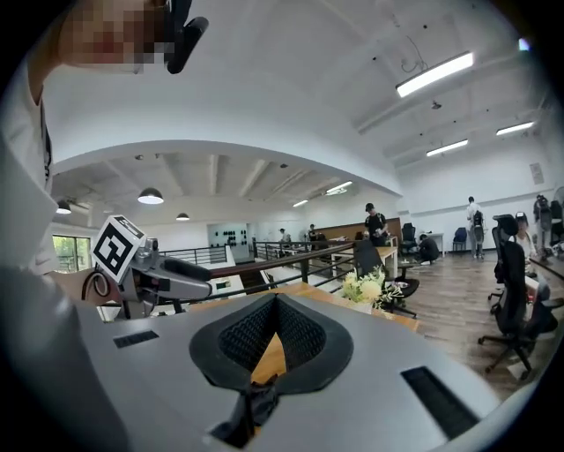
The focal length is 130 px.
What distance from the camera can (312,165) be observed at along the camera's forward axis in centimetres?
175.4

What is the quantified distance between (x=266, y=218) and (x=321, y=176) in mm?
3794

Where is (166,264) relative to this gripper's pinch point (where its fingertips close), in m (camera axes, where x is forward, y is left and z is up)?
(0.075, 0.187, -0.011)

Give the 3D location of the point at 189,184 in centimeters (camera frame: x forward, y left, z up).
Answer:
(481.7, 380.6, 173.5)

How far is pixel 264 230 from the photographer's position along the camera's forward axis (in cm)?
719.0

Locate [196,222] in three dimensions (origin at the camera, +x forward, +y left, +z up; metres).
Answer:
(5.886, 4.100, 0.176)

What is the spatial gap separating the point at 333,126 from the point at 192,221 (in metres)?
6.61

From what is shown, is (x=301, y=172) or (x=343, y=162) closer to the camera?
(x=343, y=162)

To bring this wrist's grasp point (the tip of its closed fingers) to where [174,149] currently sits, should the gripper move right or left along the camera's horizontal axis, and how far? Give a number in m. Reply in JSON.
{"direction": "left", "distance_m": 1.059}

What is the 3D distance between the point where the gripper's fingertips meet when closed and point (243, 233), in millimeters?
7543

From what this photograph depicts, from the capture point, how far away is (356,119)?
2.30 m

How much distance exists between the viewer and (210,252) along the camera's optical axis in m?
6.20

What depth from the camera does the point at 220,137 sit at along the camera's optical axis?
1101 mm

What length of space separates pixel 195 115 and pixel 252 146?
713 mm

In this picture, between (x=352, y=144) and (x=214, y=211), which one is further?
(x=214, y=211)

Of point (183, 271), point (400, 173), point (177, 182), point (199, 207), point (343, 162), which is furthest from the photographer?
point (199, 207)

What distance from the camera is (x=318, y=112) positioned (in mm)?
1876

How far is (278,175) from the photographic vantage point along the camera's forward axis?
496.6cm

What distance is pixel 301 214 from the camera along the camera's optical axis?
8177 mm

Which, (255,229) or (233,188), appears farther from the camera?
(255,229)

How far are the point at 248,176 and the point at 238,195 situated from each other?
2.04 m

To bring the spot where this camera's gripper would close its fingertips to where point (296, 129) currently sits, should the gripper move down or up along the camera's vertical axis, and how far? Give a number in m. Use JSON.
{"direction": "up", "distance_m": 1.367}

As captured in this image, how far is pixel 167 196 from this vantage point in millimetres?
5150

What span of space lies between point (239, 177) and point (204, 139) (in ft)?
14.33

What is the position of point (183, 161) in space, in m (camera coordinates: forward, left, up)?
(3.368, 3.025, 2.032)

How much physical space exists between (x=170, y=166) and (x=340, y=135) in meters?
4.85

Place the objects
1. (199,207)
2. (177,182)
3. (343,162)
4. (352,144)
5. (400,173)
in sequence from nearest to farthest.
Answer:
(343,162), (352,144), (400,173), (177,182), (199,207)
